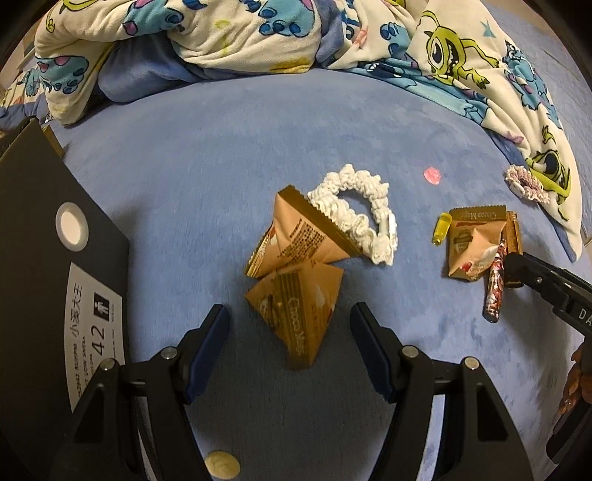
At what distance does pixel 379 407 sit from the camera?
0.094 m

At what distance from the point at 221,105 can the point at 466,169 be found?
0.998 feet

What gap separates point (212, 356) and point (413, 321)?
0.365ft

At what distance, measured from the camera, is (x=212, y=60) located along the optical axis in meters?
0.249

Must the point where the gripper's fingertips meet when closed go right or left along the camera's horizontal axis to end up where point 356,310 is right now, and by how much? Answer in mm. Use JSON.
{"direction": "right", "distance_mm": 33}

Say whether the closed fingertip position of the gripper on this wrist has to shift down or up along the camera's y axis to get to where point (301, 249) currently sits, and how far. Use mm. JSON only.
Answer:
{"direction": "up", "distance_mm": 34}

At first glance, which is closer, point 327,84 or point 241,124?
point 241,124

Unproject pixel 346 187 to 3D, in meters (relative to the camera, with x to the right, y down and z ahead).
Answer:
(0.038, -0.041, 0.149)

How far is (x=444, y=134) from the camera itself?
218 millimetres

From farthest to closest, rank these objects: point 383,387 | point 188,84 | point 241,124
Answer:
point 188,84, point 241,124, point 383,387

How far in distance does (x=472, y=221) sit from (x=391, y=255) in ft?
0.224

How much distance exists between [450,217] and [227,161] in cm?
18.9

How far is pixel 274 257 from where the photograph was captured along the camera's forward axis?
4.77 inches

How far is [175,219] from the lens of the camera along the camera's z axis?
6.04 inches

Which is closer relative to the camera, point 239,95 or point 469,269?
point 469,269

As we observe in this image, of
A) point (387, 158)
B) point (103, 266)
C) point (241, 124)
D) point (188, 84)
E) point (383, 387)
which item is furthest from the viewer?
point (188, 84)

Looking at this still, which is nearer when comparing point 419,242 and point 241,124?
point 419,242

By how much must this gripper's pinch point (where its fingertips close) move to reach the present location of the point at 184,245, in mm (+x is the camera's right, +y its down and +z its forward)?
(-71, -36, 12)

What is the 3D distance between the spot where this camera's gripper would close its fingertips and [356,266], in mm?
46

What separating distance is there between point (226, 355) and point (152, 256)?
86 mm

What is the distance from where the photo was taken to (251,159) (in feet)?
0.599

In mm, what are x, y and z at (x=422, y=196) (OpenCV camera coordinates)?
(110, -42, 163)

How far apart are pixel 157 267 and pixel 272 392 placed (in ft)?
0.351

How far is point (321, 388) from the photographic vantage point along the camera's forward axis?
101 millimetres

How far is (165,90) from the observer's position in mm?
302

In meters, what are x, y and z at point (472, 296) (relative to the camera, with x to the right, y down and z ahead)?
(0.130, 0.035, 0.121)

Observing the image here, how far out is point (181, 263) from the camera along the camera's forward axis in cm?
13.6
